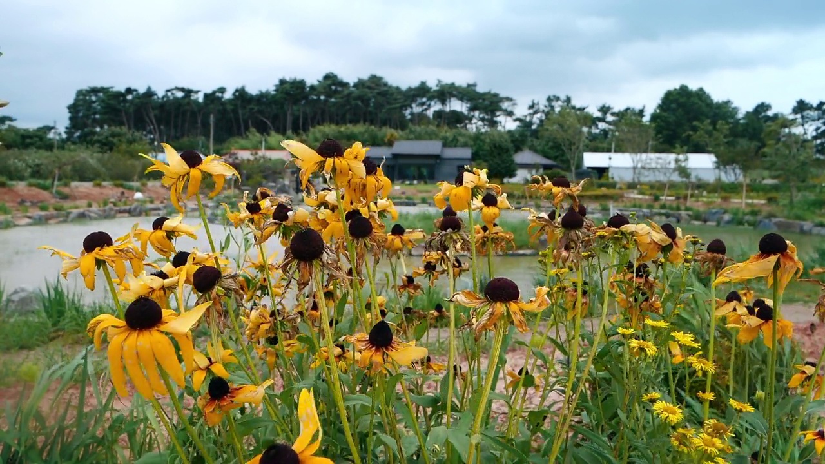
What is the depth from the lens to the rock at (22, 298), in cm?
364.5
